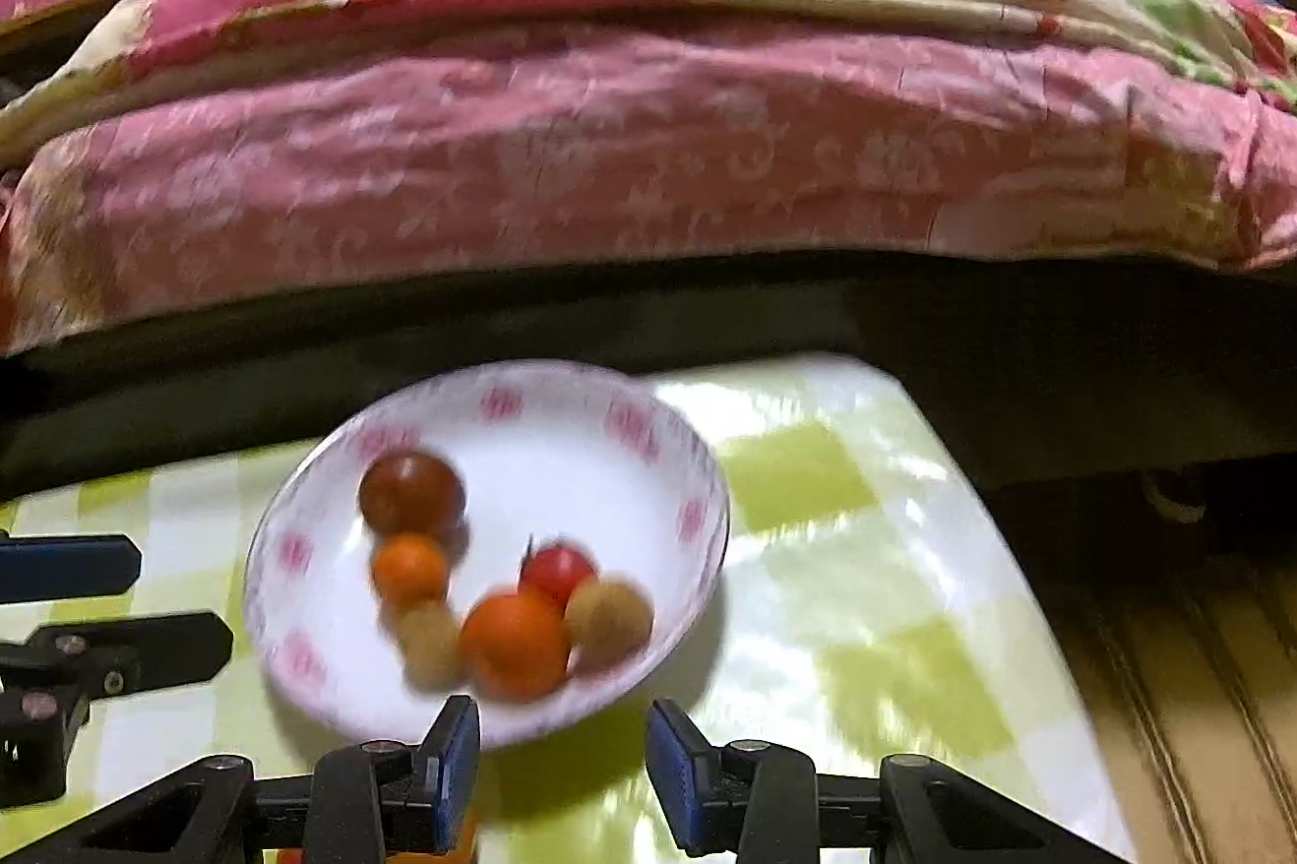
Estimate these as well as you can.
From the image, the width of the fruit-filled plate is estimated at 17.5 cm.
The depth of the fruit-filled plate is 26.1 cm.
